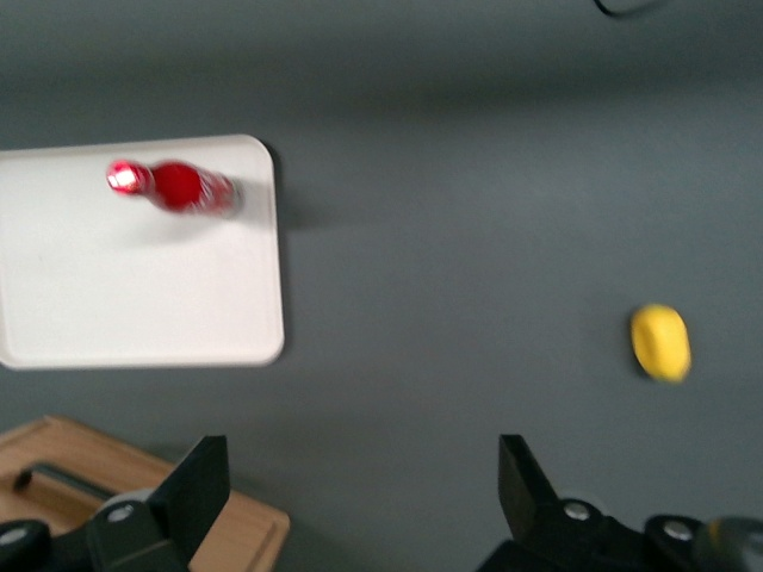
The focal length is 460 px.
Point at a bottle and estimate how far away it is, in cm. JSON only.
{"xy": [181, 187], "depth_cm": 40.9}
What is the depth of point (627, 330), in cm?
53.4
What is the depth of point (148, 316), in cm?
56.5
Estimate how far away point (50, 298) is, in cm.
57.0
